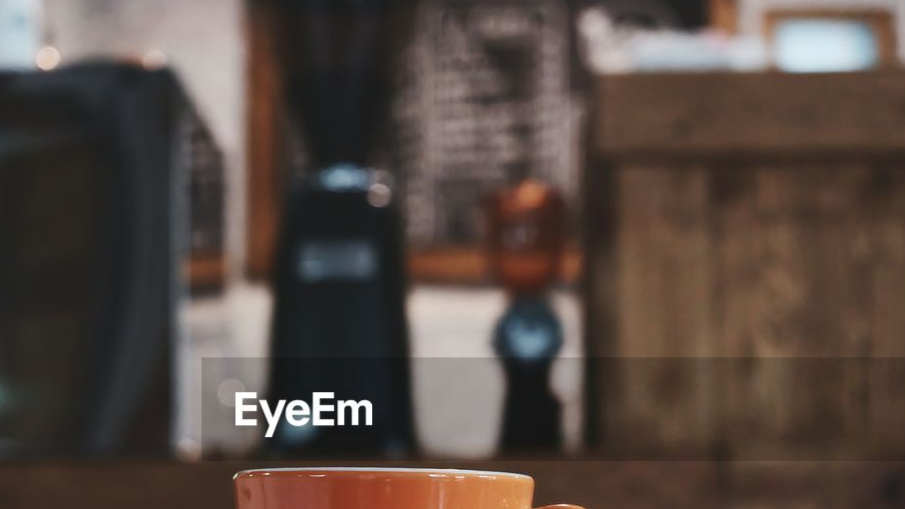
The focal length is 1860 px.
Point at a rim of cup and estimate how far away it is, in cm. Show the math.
Location: (387, 471)
Edges: (233, 474), (528, 474)
Apparent size = 528 - 233 = 295 px
Real size ≈ 9.1 cm
Depth = focal length · real size / apparent size = 1860 · 9.1 / 295 = 57.4 cm
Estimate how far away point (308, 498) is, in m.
0.58
